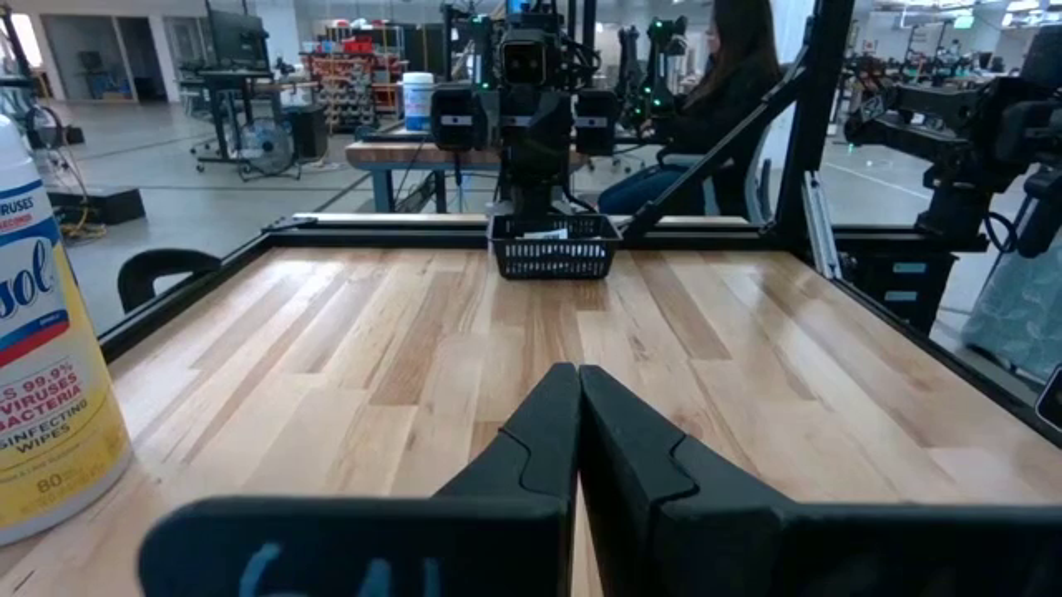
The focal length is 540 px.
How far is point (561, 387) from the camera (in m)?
0.095
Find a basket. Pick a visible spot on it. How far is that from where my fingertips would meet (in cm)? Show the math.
Where the fingertips would meet: at (584, 397), depth ≈ 11.0 cm
Basket: at (573, 257), depth ≈ 68.4 cm
Ahead = object depth − fingertip depth = 68.4 − 11.0 = 57.4 cm
Right of the fingertips ≈ 3.8 cm
Down from the fingertips ≈ -7.7 cm
Distance = √(ahead² + right² + down²) = √(57.4² + 3.8² + (-7.7)²) = 58.0 cm
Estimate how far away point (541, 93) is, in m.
0.556
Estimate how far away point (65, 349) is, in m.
0.288
